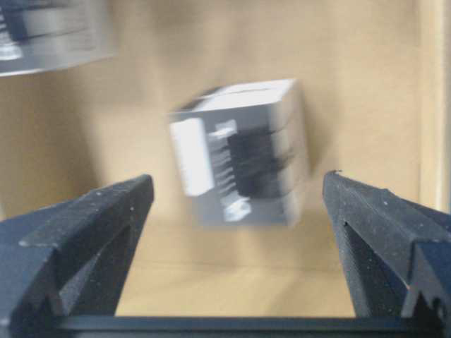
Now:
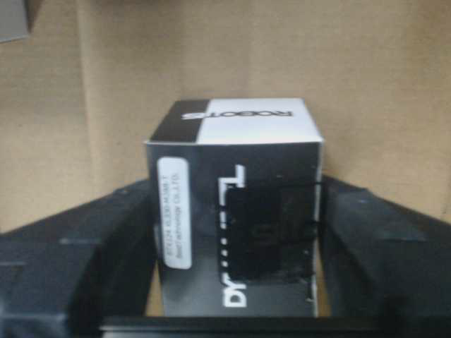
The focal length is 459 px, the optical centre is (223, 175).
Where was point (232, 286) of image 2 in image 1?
[240, 200]
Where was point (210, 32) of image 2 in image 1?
[238, 45]
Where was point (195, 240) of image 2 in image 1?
[215, 172]
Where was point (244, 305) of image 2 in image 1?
[249, 212]
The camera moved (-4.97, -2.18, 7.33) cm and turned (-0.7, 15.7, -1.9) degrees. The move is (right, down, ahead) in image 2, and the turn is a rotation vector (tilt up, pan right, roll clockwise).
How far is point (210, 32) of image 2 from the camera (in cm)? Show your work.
Same point in image 1: (238, 45)
Lens distortion: small
With the camera's turn undone = (238, 45) rotated by (0.7, -15.7, 1.9) degrees = (114, 34)
Shift in x = 114 - 210 = -96 px
Pixels from centre = 114 - 223 = -109 px
Depth = (focal length * move right - pixels from centre * move ahead) / shift = (459 * (-4.97) - (-109) * 7.33) / (-96) = (-2281.23 - (-798.97)) / (-96) = -1482.26 / (-96) = 15.4 cm
